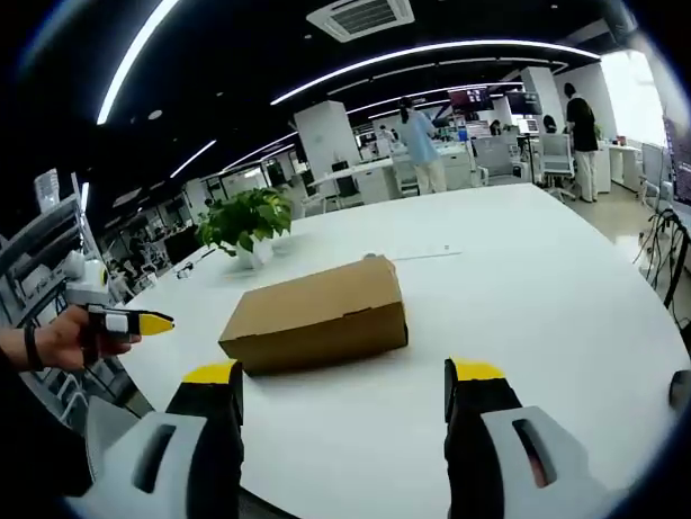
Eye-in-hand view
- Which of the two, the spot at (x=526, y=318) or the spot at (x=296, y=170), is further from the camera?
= spot at (x=296, y=170)
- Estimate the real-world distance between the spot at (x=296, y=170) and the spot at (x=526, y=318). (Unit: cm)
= 603.1
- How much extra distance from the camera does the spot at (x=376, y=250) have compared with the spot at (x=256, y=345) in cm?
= 34.4
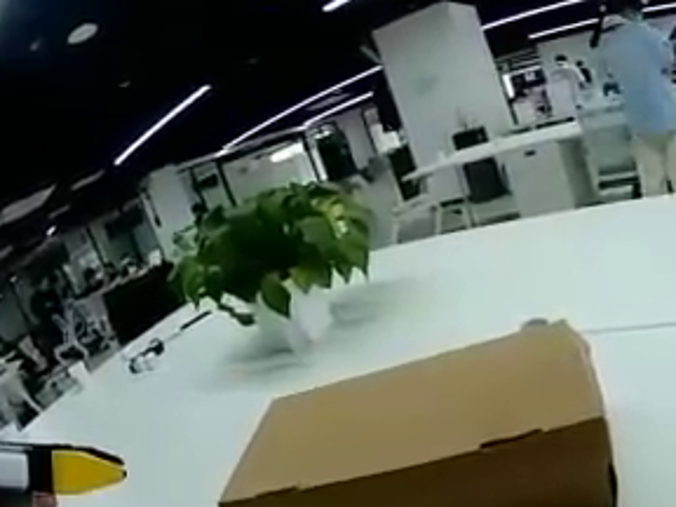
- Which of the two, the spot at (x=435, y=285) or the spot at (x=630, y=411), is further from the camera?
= spot at (x=435, y=285)
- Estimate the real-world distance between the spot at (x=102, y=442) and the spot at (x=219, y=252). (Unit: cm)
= 48.9
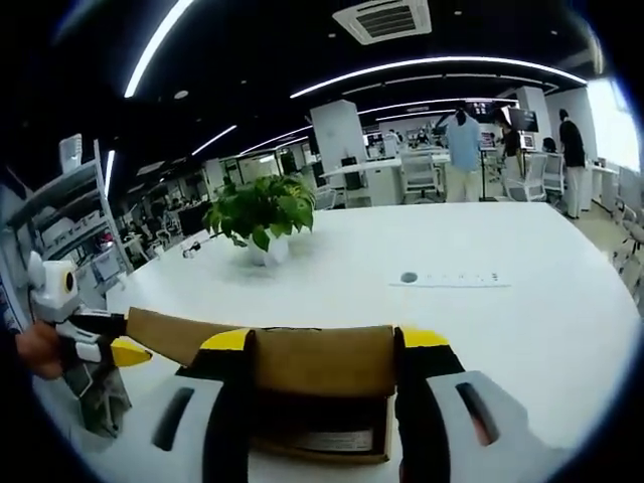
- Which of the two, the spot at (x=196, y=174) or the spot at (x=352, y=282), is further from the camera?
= spot at (x=196, y=174)
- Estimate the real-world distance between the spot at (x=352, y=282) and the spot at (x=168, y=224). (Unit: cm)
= 570.5
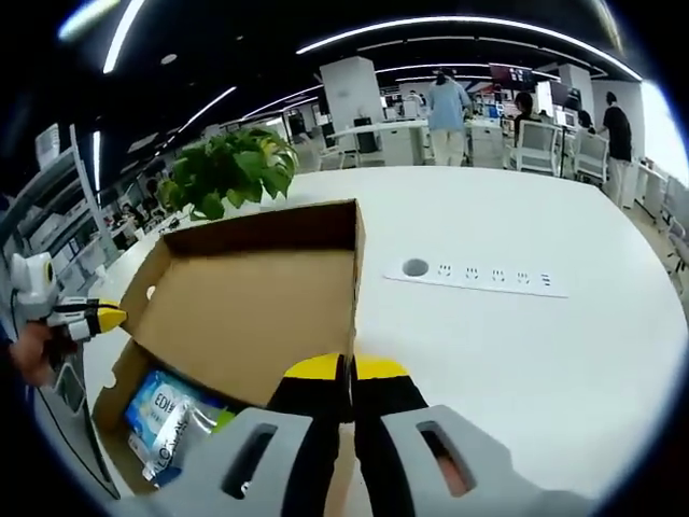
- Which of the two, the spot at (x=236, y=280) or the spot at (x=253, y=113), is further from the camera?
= spot at (x=253, y=113)
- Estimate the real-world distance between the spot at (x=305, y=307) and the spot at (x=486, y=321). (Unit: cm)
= 20.9
